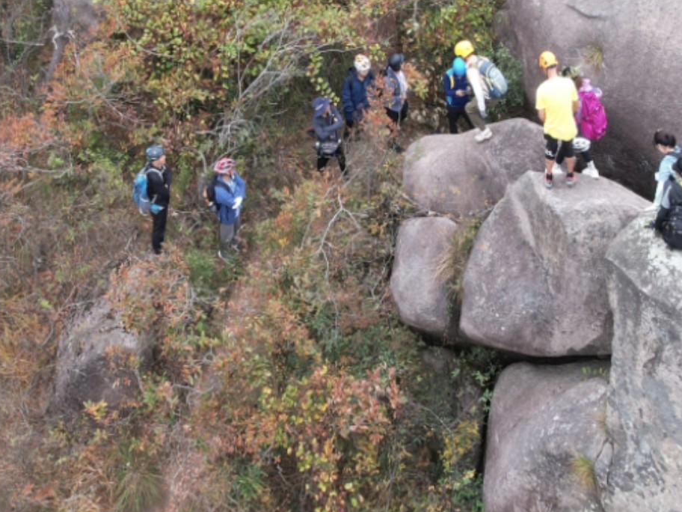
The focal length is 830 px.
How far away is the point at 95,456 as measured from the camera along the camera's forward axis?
45.8 feet

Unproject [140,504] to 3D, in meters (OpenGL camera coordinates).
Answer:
(-3.18, -3.93, -13.69)

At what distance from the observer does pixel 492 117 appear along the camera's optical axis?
46.7 ft

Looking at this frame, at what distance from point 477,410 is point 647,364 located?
3.36 metres

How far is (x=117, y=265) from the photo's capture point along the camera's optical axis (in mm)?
15164

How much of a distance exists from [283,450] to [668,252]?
6.51 meters

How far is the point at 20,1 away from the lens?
59.9 ft

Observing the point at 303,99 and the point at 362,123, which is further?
the point at 303,99

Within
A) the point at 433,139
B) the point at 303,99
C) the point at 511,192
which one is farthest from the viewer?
the point at 303,99

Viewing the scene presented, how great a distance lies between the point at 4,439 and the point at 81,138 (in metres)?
5.51

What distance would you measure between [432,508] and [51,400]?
7216mm

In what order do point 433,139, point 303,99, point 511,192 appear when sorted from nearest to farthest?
1. point 511,192
2. point 433,139
3. point 303,99

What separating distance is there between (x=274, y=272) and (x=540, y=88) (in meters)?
5.08

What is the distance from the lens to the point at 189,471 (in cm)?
1354

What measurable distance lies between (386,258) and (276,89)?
4.58 metres

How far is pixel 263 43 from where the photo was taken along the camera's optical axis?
48.2 ft

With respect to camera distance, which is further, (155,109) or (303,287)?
(155,109)

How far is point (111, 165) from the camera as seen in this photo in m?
15.5

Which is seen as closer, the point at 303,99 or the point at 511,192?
the point at 511,192

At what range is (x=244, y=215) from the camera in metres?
15.2

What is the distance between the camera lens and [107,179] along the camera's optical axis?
1548 centimetres

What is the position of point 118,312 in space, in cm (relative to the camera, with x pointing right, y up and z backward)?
(-369, -92, -1414)

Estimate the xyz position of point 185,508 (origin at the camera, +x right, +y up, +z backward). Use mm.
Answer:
(-2358, -3850, -13122)
